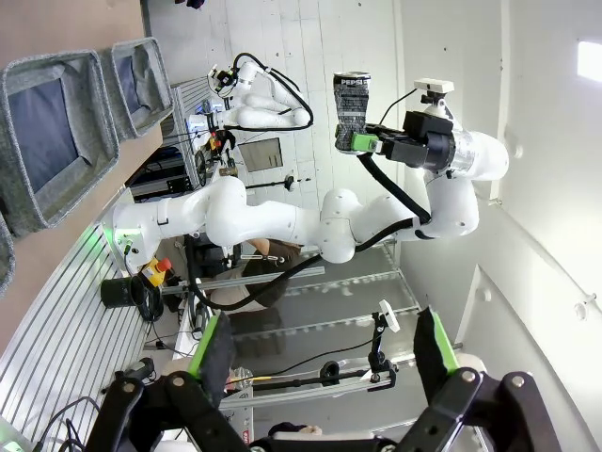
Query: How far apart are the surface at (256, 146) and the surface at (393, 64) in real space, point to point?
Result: Roughly 6.6 feet
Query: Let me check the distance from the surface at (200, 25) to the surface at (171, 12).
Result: Roughly 1.3 feet
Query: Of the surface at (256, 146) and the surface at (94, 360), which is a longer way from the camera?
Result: The surface at (256, 146)
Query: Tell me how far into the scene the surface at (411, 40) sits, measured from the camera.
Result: Roughly 10.4 feet
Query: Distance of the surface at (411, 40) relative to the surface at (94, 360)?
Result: Roughly 12.6 feet
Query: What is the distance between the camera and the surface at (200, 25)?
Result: Roughly 10.6 feet
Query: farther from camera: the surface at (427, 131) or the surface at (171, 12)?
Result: The surface at (171, 12)
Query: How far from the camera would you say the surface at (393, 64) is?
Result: Roughly 12.0 feet
